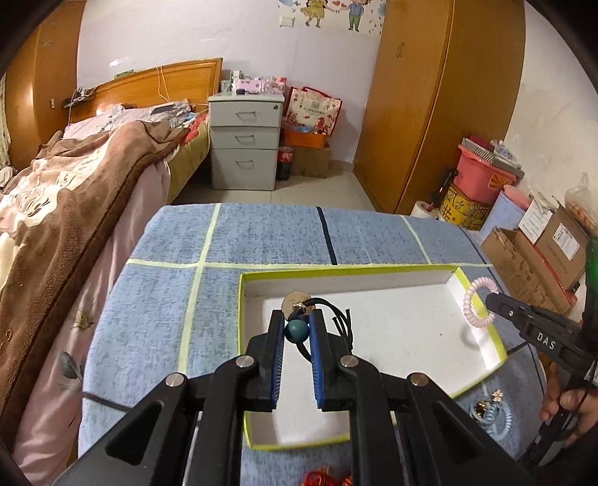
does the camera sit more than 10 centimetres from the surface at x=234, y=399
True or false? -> False
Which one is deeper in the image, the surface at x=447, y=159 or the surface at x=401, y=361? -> The surface at x=447, y=159
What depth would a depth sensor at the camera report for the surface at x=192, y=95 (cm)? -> Roughly 113.5 centimetres
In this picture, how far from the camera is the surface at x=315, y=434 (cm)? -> Roughly 13.9 centimetres
